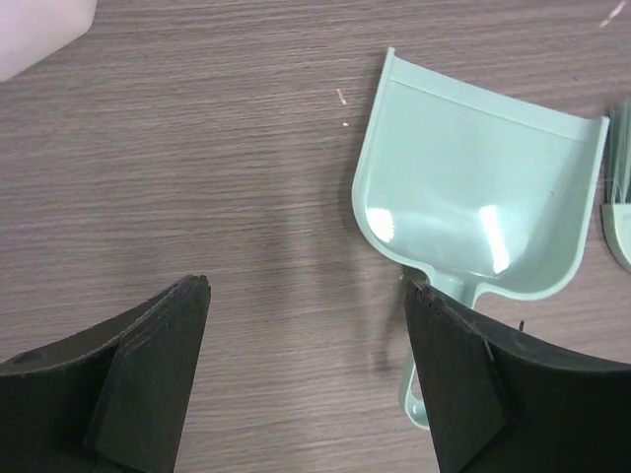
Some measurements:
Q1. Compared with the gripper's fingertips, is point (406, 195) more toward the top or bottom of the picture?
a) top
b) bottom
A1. a) top

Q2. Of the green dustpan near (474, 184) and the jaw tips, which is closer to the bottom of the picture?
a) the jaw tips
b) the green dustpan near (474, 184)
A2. a) the jaw tips

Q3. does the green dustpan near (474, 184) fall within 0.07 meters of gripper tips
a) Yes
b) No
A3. b) No

